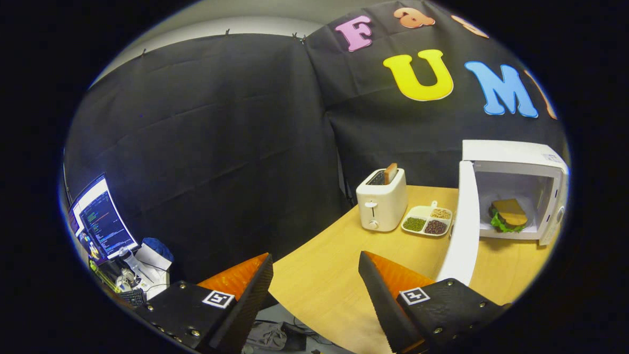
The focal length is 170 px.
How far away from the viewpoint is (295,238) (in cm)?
88.8

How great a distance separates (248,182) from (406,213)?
66.0 centimetres

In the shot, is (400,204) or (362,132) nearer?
(400,204)

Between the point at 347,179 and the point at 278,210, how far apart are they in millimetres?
505

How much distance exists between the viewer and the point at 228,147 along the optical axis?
677 mm

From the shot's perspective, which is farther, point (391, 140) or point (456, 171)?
point (391, 140)

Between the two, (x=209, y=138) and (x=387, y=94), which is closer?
(x=209, y=138)

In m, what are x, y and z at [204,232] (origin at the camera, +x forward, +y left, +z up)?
(0.610, 0.480, -0.268)

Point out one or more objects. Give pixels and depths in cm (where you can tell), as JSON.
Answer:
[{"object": "microwave", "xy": [523, 191]}, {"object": "bean tray", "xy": [427, 219], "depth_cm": 45.7}, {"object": "toaster", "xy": [381, 199], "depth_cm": 45.3}, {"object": "sandwich", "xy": [508, 214]}]

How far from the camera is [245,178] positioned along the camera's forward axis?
728 mm

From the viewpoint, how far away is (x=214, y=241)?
63.3cm

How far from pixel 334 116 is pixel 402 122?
41.6 cm

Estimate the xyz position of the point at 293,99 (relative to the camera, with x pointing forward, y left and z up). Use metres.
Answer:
(0.853, 0.112, 0.483)

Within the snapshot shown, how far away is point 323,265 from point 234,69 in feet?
3.366

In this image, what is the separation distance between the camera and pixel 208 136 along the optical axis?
61.9cm

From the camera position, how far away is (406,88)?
63.3 cm

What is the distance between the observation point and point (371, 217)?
492 millimetres

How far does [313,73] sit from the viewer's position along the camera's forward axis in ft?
3.024
